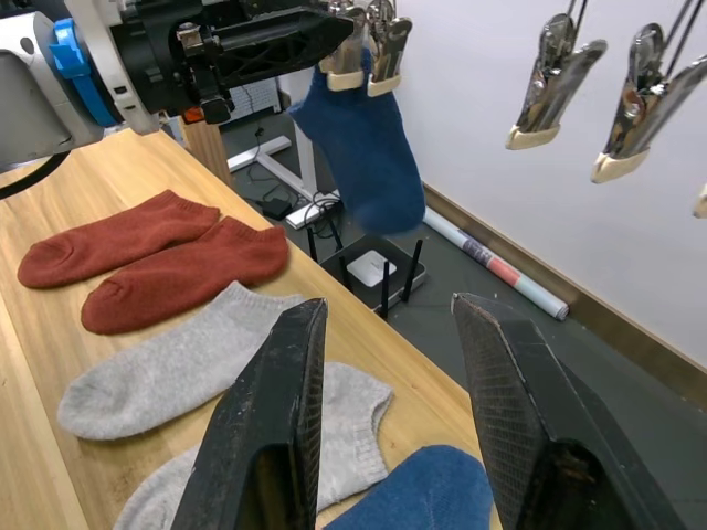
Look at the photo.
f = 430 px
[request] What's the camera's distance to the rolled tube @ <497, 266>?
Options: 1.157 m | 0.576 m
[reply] 1.157 m
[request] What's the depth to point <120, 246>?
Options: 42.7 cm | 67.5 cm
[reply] 42.7 cm
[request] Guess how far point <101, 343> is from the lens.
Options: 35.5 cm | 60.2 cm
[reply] 35.5 cm
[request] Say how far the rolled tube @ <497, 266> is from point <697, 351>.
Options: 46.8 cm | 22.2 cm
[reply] 46.8 cm
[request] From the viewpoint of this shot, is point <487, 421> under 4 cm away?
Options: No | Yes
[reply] No
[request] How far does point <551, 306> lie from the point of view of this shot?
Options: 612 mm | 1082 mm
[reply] 1082 mm
